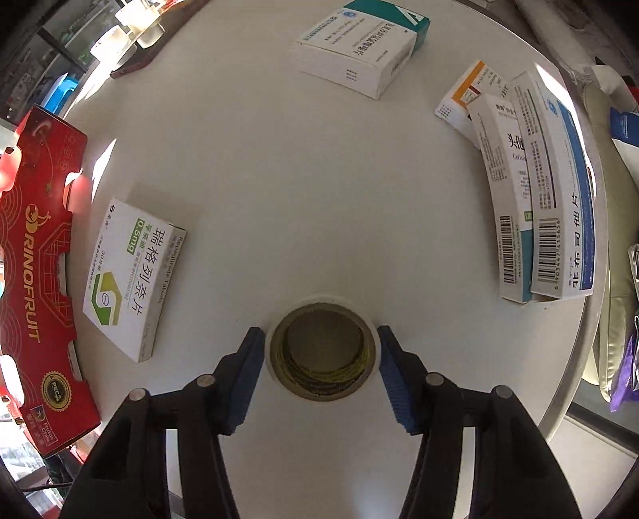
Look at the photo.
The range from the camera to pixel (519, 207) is 9.6 cm.
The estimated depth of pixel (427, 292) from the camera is 13.1 cm.
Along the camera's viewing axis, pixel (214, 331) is 13.5 cm out.
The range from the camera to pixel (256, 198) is 13.8 cm.
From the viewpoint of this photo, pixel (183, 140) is 14.4 cm away.
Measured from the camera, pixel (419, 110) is 13.4 cm away.
